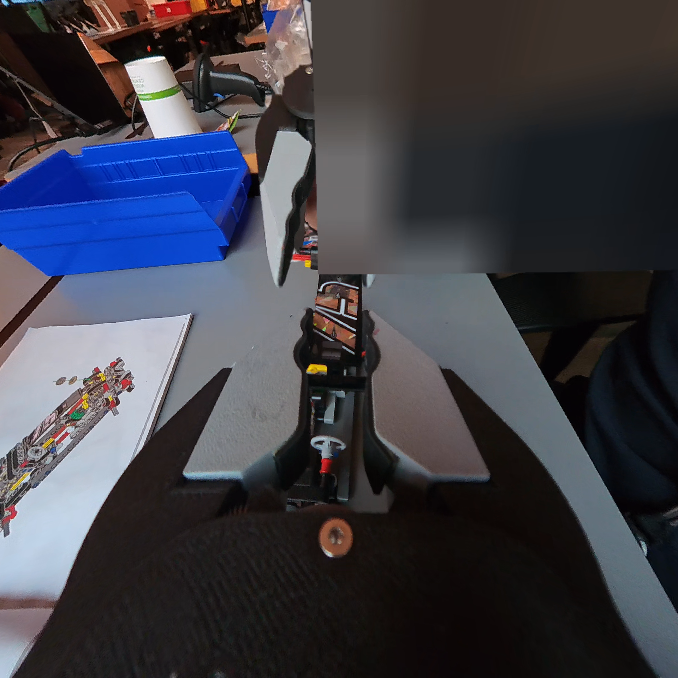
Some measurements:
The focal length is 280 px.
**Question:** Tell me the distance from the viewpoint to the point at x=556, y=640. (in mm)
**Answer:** 40 mm

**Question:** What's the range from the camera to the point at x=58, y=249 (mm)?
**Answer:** 378 mm

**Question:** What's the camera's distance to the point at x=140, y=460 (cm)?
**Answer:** 6.6 cm

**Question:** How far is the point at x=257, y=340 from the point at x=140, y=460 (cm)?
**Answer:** 24.6 cm

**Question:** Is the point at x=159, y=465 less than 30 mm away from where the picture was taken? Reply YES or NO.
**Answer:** NO

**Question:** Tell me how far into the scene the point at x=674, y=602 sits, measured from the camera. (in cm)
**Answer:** 17.6 cm

